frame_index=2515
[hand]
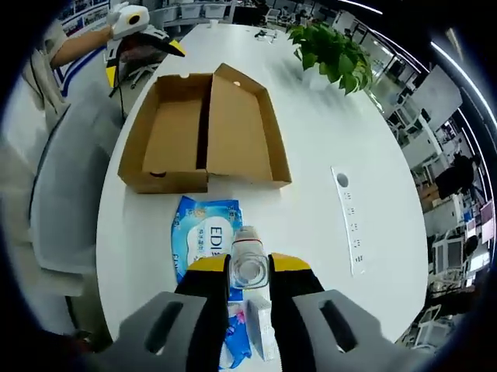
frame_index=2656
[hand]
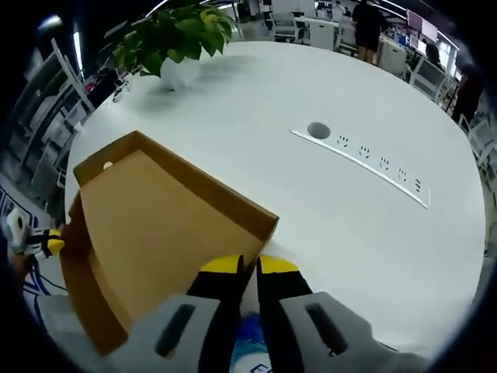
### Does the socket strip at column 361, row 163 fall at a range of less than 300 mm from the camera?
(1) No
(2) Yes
(2) Yes

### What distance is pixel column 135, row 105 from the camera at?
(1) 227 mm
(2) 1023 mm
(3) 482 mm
(3) 482 mm

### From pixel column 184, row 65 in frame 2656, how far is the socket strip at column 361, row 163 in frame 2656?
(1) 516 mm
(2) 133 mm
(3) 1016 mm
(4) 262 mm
(1) 516 mm

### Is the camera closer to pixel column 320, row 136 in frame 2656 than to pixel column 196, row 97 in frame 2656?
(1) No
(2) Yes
(2) Yes

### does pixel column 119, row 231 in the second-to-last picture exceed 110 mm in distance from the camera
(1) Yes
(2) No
(1) Yes

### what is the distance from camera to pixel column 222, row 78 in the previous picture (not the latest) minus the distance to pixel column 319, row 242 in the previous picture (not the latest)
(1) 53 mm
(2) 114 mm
(1) 53 mm

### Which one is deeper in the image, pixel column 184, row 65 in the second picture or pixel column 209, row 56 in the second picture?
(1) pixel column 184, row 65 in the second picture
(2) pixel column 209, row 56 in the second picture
(2) pixel column 209, row 56 in the second picture

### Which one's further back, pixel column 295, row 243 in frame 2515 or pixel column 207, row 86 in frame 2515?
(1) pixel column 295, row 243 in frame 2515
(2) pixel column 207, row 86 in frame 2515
(2) pixel column 207, row 86 in frame 2515

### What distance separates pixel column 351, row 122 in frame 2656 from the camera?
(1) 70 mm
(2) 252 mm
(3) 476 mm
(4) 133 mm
(2) 252 mm

